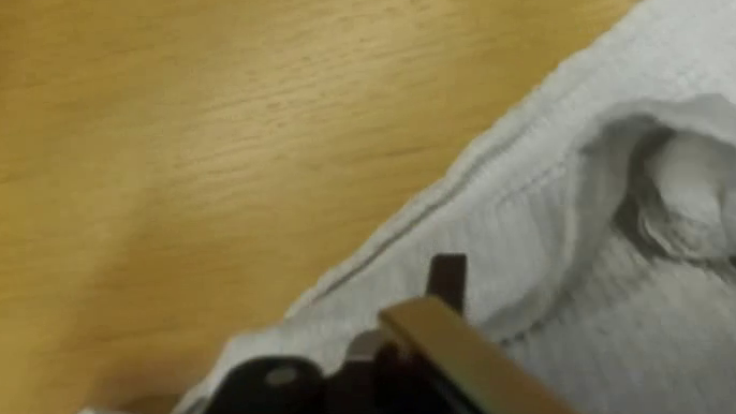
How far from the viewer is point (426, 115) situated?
0.245 m

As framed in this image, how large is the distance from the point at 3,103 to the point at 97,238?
66mm

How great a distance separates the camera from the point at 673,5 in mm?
216

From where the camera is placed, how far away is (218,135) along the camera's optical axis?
0.895 feet

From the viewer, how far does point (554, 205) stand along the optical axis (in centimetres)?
21.6

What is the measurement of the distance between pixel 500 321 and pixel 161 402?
0.390 ft

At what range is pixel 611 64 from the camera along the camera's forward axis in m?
0.220

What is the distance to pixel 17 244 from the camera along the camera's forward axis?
11.75 inches

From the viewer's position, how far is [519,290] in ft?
0.705

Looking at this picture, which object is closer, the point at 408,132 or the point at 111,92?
the point at 408,132

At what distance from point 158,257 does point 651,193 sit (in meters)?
0.163

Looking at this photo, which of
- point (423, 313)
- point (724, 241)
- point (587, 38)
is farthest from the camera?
point (587, 38)

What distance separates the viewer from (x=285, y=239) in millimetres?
259

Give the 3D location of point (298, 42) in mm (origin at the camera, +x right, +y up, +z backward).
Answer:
(-22, 55, -265)

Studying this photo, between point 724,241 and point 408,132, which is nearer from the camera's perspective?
point 724,241

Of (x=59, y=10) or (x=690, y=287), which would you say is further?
(x=59, y=10)

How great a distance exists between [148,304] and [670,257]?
0.169 m

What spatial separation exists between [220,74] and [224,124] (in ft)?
0.058

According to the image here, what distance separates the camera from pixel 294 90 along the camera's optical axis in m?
0.264

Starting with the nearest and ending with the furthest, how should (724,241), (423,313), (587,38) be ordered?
(423,313)
(724,241)
(587,38)

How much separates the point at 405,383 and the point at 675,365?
0.367 feet

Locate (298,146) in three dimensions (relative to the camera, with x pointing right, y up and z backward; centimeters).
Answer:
(-2.2, 2.0, -26.0)

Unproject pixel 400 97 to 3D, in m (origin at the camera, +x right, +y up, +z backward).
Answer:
(0.011, 0.035, -0.249)
